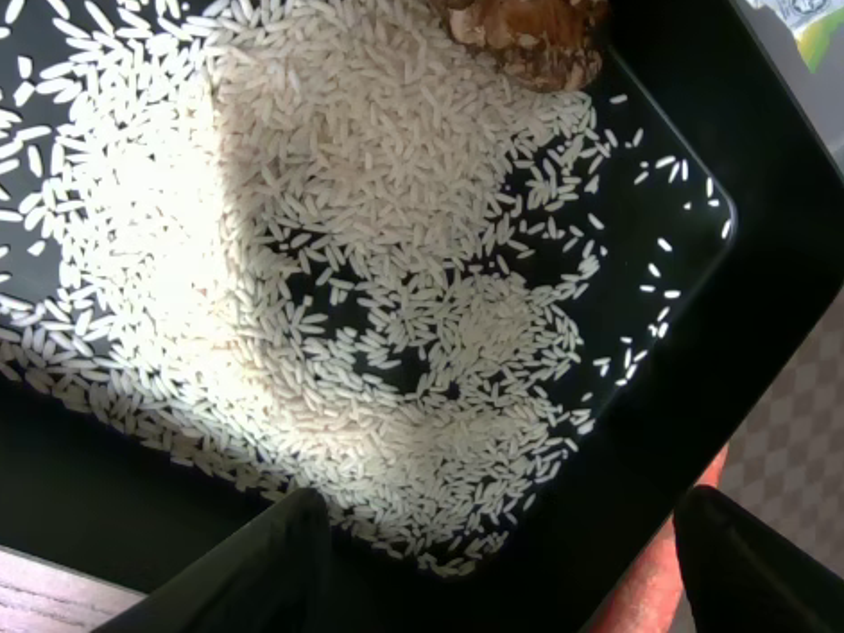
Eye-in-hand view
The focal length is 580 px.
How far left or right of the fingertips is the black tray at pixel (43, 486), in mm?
left 97 millimeters

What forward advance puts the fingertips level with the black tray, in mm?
22 millimeters

